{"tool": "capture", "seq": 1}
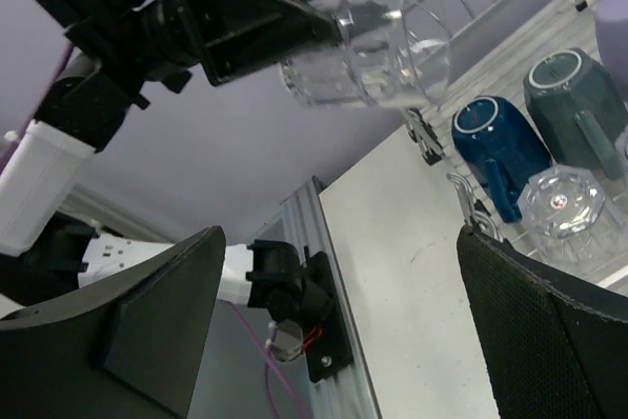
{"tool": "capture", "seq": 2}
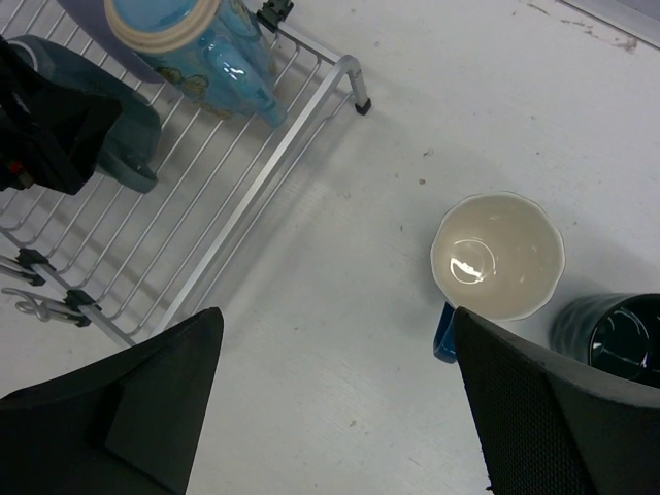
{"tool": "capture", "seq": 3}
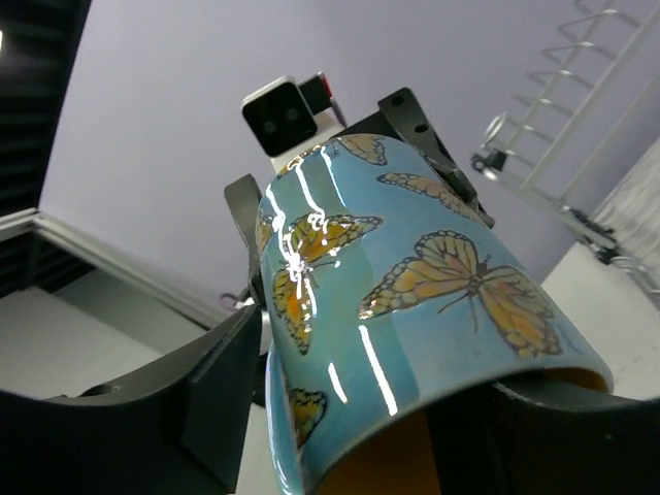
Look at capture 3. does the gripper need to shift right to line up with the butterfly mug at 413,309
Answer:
yes
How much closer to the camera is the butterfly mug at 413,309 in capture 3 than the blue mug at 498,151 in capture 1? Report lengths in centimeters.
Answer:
31.4 cm
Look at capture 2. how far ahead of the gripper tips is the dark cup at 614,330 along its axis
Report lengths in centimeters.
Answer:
~8.4 cm
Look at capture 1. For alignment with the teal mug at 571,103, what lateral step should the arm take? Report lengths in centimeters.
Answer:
right 20.7 cm
